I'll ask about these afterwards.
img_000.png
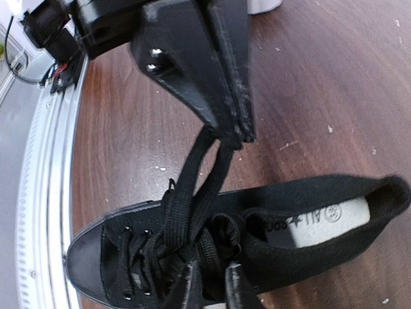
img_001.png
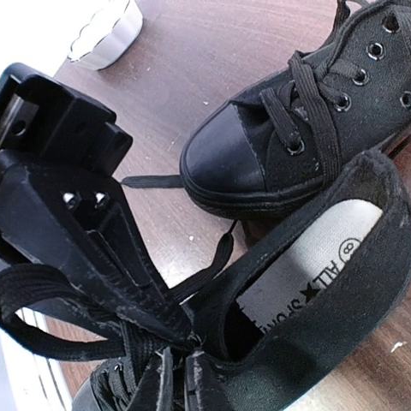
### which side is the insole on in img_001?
Right

